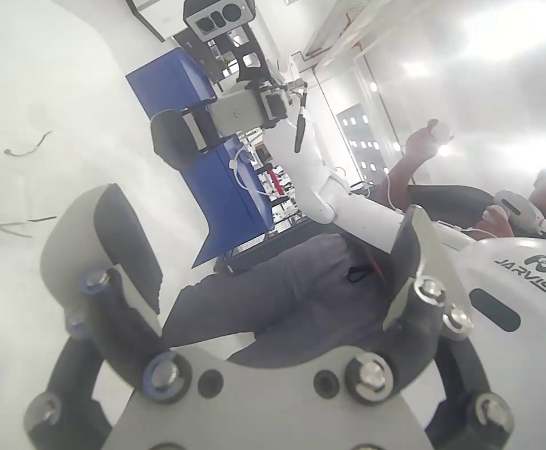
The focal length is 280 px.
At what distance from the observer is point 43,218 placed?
0.950ft

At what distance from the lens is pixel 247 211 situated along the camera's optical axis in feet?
2.881

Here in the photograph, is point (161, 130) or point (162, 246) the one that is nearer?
point (161, 130)

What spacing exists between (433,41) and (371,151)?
3325mm

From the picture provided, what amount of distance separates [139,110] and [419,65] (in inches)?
356.75

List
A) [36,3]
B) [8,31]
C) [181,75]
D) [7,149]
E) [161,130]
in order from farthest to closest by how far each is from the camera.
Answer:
[181,75], [36,3], [8,31], [7,149], [161,130]

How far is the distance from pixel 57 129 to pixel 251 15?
0.318 metres

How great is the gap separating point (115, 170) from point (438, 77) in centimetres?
909.0

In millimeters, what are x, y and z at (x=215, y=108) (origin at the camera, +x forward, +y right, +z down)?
(275, -61, -122)

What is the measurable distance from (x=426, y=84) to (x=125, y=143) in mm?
9222

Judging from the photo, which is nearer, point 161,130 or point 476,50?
point 161,130

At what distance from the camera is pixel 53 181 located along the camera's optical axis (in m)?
0.326

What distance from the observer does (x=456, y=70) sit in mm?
6546

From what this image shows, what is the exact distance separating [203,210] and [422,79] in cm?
902.5

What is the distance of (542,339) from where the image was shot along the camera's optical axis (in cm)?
26.4

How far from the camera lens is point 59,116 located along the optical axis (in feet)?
1.244

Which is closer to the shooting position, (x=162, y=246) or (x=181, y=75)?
(x=162, y=246)

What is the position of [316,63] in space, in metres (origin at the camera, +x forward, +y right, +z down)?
(7.862, 1.331, -4.951)

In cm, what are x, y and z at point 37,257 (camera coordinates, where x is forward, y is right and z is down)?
(26.7, -23.5, 3.3)

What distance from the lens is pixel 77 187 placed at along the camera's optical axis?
0.362 m

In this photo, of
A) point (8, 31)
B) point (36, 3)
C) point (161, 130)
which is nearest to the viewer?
point (161, 130)

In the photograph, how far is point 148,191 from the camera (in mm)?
555

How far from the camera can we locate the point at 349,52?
25.351 feet
